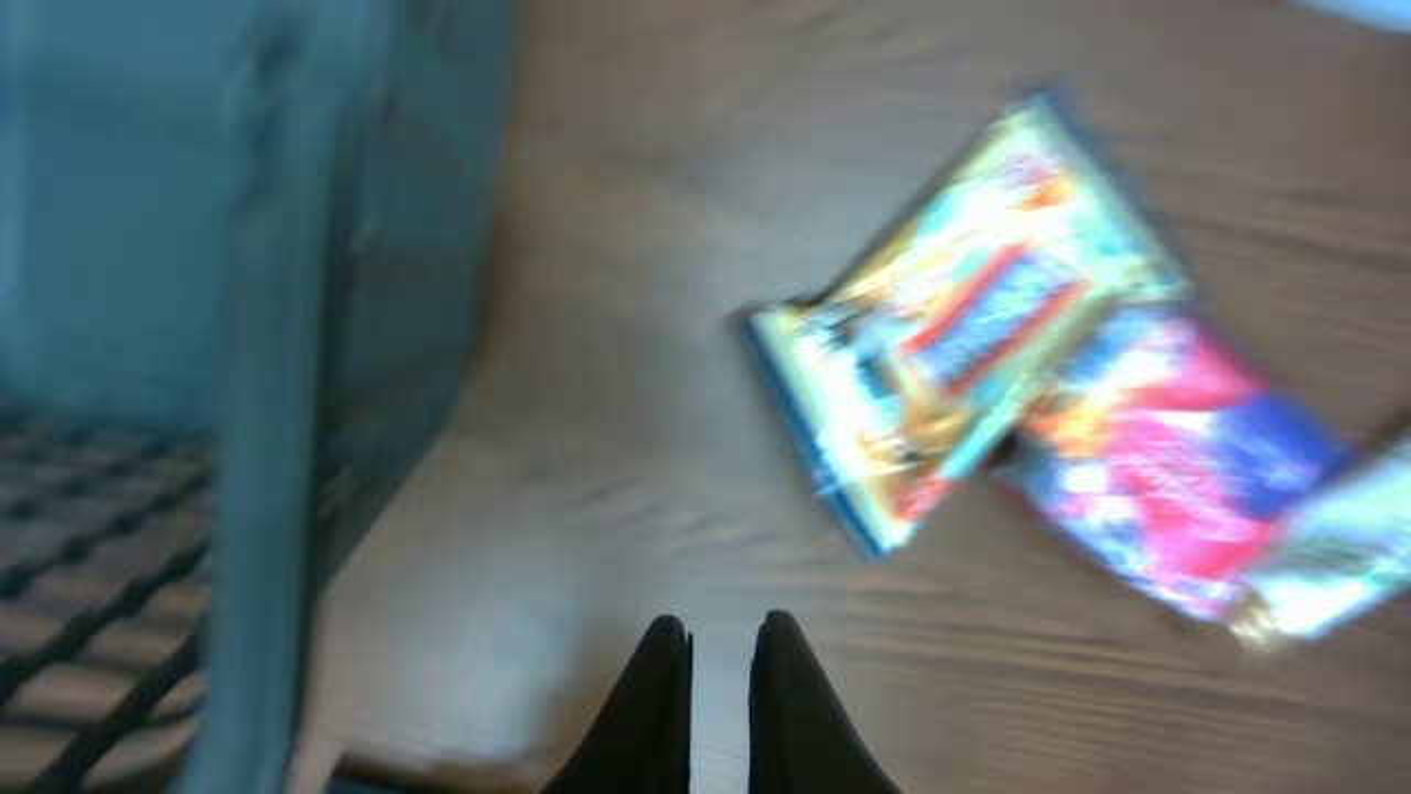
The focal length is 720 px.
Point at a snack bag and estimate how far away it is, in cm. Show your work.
Pixel: (905, 360)
Edges: (800, 449), (1120, 196)
Size in pixels = √((1120 - 800)² + (449 - 196)²) = 408 px
True size ≈ 21.3 cm
Distance from the camera = focal length · true size / size in pixels = 720 · 21.3 / 408 = 37.6 cm
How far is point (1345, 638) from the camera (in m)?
0.440
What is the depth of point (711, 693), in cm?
42.2
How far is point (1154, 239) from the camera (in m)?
0.399
